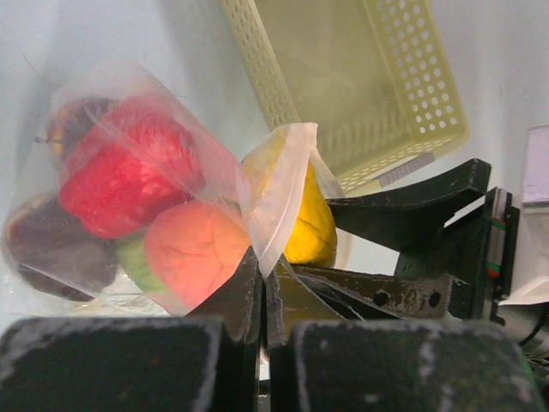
Q1. Check: pixel (36, 285) nearer than 10 inches to camera? Return a boolean.
A1. false

Q2. How far off is pixel (259, 119) from whoever took this picture?
A2. roughly 16.6 inches

Q3. Can you tell how far pixel (371, 162) is from the camera?
A3. roughly 18.8 inches

Q4. I want to know how far pixel (412, 32) is from the camera.
A4. roughly 17.2 inches

Q5. How far is pixel (36, 285) located from pixel (113, 30)?
A5. roughly 10.1 inches

Q6. I want to know how far pixel (395, 135) is from the camera.
A6. roughly 19.4 inches

Q7. Please compute the straight-line distance between pixel (51, 77) and pixel (259, 119).
A7. roughly 8.3 inches

